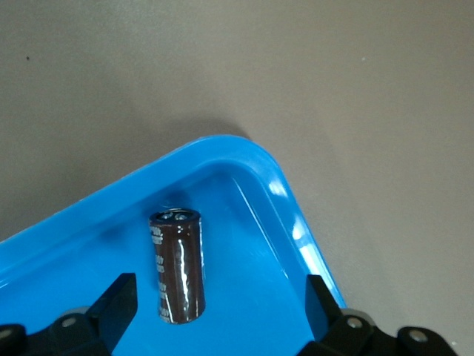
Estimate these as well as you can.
The dark brown capacitor at (175, 228) width? Answer in mm.
25 mm
Where along the depth axis is the dark brown capacitor at (175, 228), counting from the camera? Answer in mm.
153 mm
What's your best estimate of how long the dark brown capacitor at (175, 228) is? Answer in mm.
65 mm
